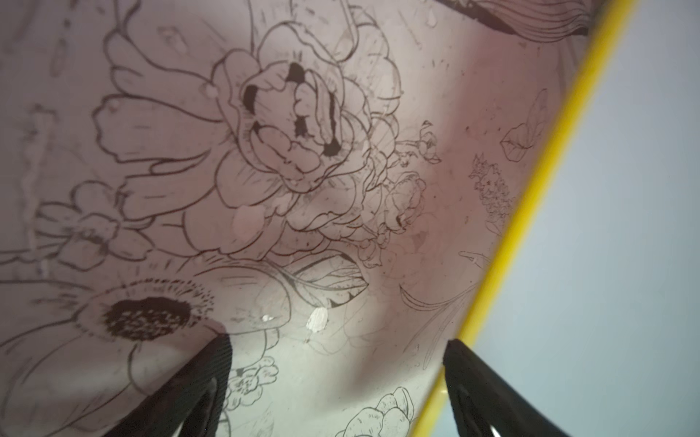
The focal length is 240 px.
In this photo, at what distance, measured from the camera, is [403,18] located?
10.7 centimetres

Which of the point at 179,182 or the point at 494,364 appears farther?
the point at 494,364

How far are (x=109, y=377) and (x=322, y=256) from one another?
0.263 ft

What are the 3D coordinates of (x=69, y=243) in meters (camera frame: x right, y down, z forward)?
(-0.074, 0.008, 0.067)

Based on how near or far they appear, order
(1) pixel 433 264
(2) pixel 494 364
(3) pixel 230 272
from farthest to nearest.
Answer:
1. (2) pixel 494 364
2. (1) pixel 433 264
3. (3) pixel 230 272

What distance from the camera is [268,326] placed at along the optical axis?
105 millimetres

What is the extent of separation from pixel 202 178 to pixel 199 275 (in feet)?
0.105

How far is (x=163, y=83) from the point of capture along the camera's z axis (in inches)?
2.79

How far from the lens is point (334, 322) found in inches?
4.86

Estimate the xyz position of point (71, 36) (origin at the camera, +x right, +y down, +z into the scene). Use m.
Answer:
(-0.065, -0.041, 0.060)

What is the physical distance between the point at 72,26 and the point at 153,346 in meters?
0.089

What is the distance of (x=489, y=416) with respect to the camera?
0.071 metres

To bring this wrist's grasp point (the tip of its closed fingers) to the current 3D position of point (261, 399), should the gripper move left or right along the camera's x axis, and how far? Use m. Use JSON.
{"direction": "left", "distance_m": 0.034}

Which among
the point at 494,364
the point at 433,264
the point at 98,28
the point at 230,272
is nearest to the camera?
the point at 98,28

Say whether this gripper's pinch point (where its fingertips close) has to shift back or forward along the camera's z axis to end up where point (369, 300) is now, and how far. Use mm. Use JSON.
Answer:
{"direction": "forward", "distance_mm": 38}

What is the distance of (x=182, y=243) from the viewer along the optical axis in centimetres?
8.2

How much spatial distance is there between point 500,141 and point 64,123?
21.0cm

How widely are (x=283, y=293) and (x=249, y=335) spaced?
20mm

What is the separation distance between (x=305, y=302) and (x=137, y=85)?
0.093m

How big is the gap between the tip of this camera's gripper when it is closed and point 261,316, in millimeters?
34

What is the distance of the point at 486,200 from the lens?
17.3cm

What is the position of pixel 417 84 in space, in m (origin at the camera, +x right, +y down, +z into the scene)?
(0.038, -0.059, 0.119)

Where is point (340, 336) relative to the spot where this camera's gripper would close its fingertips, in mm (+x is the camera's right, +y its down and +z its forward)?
(1, 10, 32)

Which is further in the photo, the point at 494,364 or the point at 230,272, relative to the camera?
the point at 494,364

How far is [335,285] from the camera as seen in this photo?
11.9cm

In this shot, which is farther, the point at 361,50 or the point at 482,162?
the point at 482,162

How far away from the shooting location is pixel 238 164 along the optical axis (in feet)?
0.280
